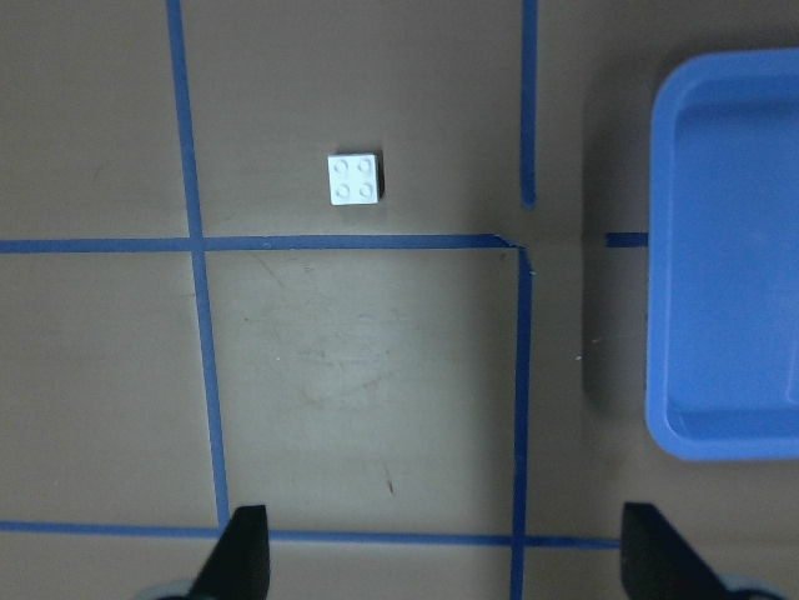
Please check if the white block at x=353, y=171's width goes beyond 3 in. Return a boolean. False
